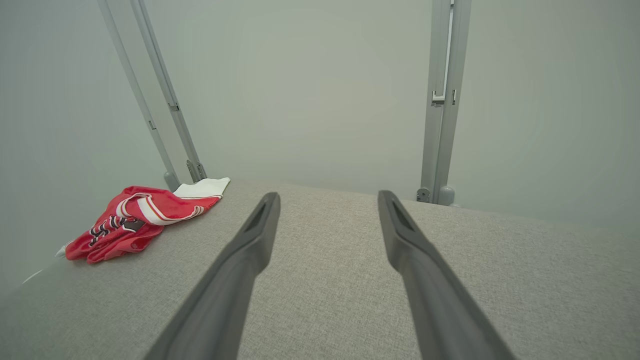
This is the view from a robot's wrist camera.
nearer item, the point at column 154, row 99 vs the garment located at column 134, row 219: garment located at column 134, row 219
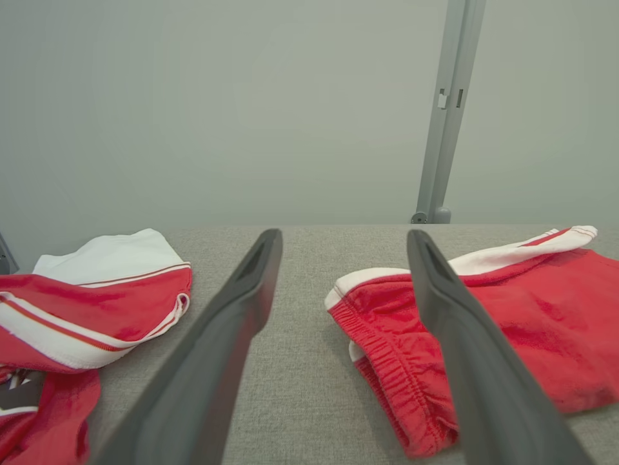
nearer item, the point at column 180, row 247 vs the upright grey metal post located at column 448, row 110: point at column 180, row 247
